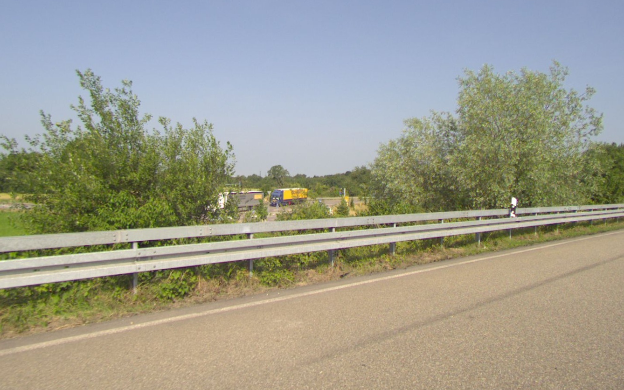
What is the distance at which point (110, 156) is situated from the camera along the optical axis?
1029cm

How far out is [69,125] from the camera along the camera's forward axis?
9418 mm

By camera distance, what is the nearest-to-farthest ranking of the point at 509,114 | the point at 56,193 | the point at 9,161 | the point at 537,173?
the point at 56,193 < the point at 9,161 < the point at 537,173 < the point at 509,114

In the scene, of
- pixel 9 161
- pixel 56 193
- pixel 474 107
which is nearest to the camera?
pixel 56 193

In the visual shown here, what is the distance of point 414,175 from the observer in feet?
84.1

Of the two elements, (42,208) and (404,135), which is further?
(404,135)

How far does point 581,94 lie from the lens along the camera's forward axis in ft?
70.2

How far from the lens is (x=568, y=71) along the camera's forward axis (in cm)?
2238

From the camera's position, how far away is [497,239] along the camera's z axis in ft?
45.9

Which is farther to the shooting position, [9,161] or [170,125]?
[170,125]

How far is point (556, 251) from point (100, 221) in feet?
35.0

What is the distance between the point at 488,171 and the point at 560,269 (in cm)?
1170

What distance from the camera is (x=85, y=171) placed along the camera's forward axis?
9.53 m

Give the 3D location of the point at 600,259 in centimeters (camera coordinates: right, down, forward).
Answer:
(628, 136, 1073)

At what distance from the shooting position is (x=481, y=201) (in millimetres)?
18914

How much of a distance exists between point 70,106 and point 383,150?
61.3ft

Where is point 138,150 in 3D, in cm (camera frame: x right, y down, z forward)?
(-443, -109, 1145)

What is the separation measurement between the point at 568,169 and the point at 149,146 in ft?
52.4

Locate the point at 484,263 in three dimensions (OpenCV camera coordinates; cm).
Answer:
(348, 134, 975)

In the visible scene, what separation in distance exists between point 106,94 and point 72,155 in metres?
1.57

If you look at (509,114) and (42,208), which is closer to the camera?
(42,208)

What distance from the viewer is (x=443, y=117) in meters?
24.6

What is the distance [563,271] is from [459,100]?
41.0ft
